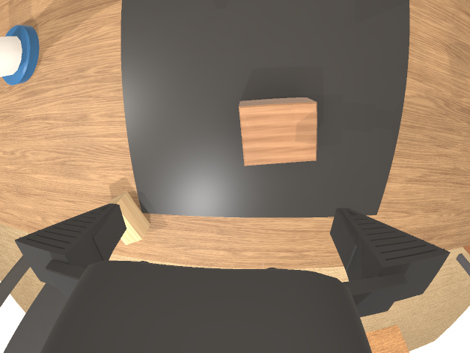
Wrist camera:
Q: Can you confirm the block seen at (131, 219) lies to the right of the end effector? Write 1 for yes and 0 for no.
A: 0
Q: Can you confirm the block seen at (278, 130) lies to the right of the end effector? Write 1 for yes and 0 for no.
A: 1
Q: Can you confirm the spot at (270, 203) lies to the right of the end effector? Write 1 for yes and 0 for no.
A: 1
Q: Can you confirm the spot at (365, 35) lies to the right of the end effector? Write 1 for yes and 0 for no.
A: 1
